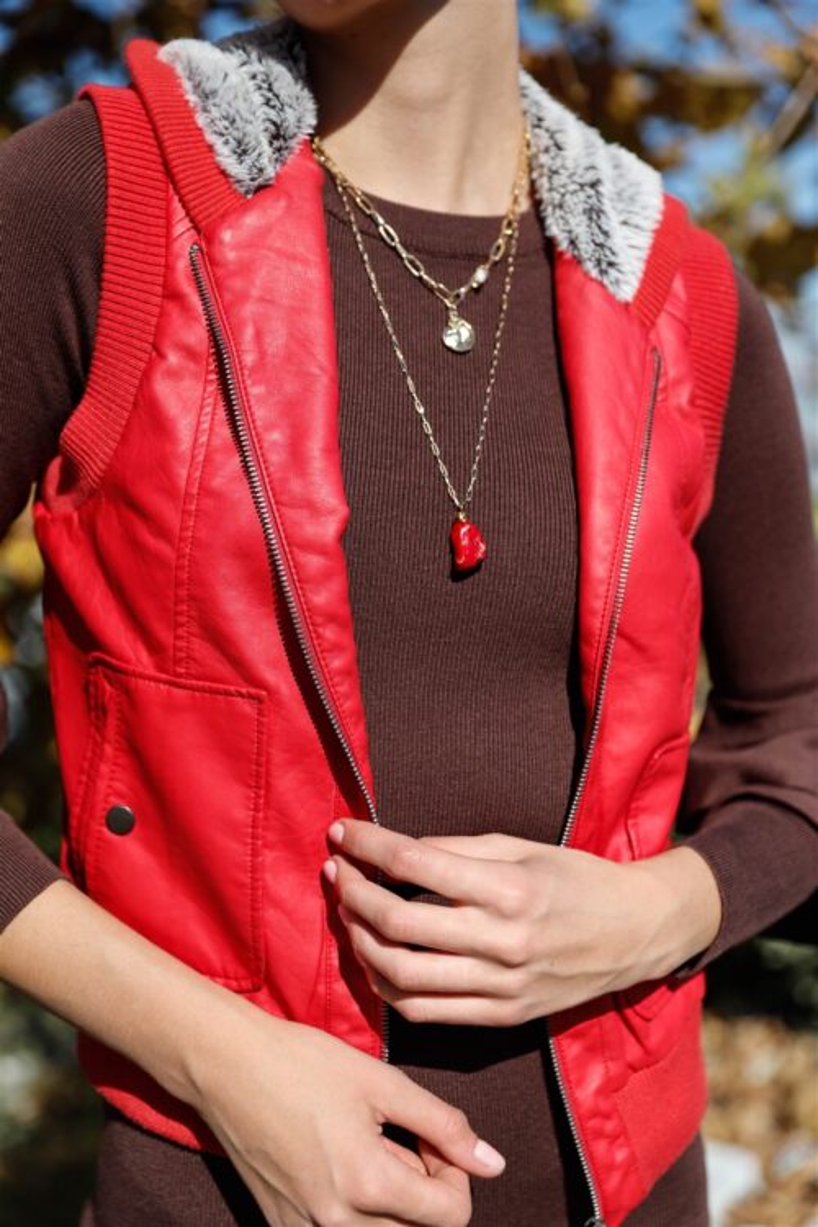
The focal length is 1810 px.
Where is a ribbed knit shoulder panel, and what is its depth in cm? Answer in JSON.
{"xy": [120, 292], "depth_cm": 87.2}
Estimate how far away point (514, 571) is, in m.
0.940
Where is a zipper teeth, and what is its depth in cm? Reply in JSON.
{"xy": [275, 545], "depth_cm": 86.6}
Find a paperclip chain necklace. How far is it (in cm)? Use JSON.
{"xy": [462, 524], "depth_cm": 91.8}
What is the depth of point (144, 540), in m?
0.871
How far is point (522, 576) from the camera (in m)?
0.941
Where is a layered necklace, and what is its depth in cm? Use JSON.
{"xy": [452, 331], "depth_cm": 96.7}
